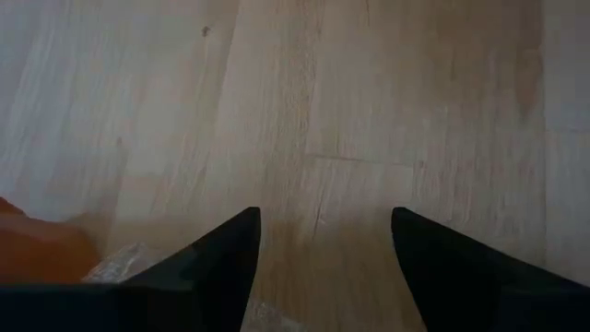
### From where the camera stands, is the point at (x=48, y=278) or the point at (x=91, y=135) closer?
the point at (x=48, y=278)

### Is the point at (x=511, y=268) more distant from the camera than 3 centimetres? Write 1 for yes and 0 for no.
1

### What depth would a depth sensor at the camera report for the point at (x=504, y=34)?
about 11.6 centimetres

